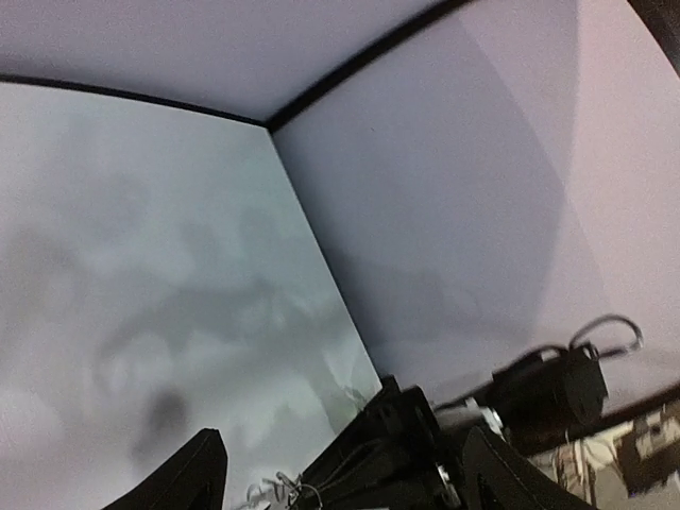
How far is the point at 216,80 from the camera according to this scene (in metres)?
0.663

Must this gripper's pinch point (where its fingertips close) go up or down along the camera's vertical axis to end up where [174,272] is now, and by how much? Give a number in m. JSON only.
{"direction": "up", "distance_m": 0.031}

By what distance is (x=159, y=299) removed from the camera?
18.05 inches

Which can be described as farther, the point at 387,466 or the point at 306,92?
the point at 306,92

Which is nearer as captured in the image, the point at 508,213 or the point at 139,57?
the point at 139,57

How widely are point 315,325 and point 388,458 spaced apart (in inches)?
20.40

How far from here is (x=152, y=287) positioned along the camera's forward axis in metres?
0.455

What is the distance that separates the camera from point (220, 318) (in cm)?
53.3

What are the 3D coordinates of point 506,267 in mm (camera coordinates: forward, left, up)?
(704, -364, -22)

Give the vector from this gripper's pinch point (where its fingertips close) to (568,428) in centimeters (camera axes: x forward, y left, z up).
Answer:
(9.0, -15.0, -5.7)

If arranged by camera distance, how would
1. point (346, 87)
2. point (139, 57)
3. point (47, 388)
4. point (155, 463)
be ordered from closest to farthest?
1. point (47, 388)
2. point (155, 463)
3. point (139, 57)
4. point (346, 87)

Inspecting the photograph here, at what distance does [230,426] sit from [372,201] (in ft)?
1.885

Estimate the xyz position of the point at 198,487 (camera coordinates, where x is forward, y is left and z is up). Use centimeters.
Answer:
(7.4, 3.3, -5.7)

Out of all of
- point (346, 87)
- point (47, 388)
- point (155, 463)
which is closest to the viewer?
point (47, 388)

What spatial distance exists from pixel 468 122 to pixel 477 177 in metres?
0.124

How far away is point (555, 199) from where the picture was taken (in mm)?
642

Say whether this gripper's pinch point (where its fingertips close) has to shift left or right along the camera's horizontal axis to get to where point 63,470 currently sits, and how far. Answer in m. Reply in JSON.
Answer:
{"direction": "left", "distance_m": 0.280}

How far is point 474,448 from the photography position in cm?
8.5

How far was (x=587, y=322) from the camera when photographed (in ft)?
2.053

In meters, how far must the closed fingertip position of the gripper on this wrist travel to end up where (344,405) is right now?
0.635

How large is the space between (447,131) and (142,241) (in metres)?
0.637

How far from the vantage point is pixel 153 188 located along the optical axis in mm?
521

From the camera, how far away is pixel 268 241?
70.6 centimetres

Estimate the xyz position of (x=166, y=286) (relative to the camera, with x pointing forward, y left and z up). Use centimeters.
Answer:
(47.4, 23.2, -4.2)

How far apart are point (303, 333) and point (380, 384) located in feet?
0.880

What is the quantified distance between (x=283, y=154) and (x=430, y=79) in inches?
16.78

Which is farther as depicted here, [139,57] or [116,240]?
[139,57]
